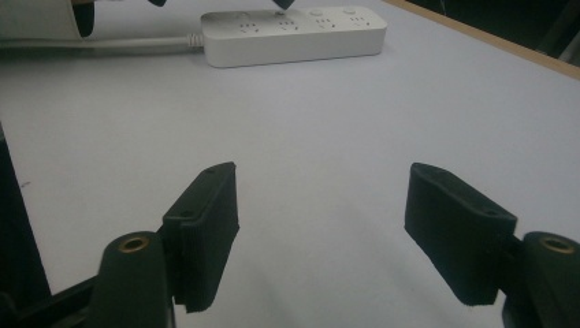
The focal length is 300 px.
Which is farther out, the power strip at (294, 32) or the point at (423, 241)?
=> The power strip at (294, 32)
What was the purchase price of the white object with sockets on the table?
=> The purchase price cannot be determined from the photo.
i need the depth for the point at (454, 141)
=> 24.8 cm
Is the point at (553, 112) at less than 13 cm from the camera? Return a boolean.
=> False
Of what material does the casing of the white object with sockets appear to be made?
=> Hard plastic
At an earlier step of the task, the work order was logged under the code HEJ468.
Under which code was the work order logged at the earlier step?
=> The work order was logged under the code HEJ468.
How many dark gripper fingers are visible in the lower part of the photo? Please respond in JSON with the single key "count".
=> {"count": 2}
